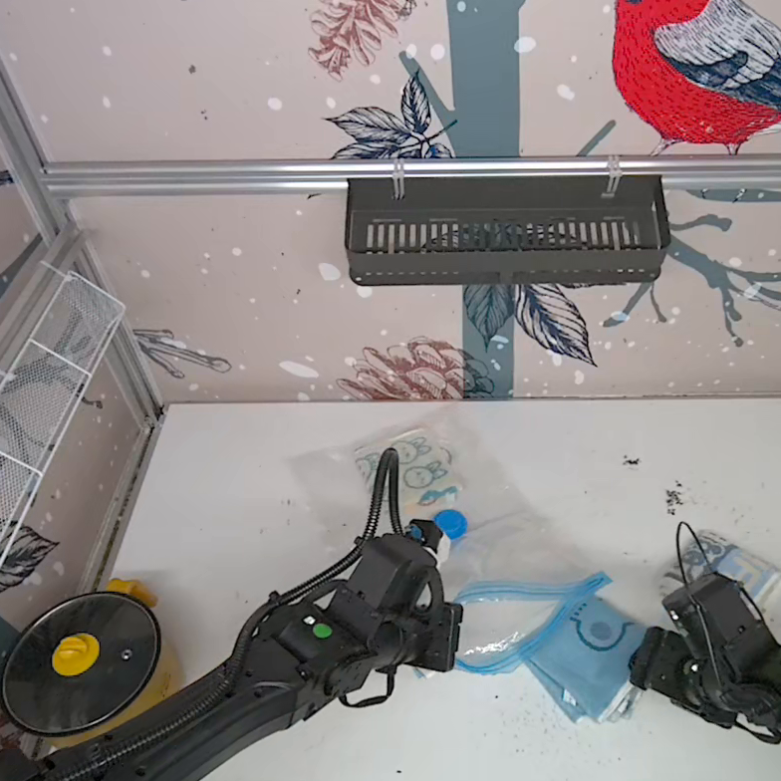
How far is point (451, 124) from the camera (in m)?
0.93
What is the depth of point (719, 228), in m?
1.04
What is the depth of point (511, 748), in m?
0.87
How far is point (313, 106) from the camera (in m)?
0.90
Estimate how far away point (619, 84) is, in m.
0.89
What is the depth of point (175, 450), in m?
1.20
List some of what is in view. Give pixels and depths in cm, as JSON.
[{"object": "yellow pot black lid", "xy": [81, 658], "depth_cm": 79.1}, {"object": "black hanging wire basket", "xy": [399, 230], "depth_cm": 95.4}]
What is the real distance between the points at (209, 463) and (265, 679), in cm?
71.1
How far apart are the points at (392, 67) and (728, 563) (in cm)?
76.8
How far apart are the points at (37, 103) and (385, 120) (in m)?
0.43
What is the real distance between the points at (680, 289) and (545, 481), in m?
0.36
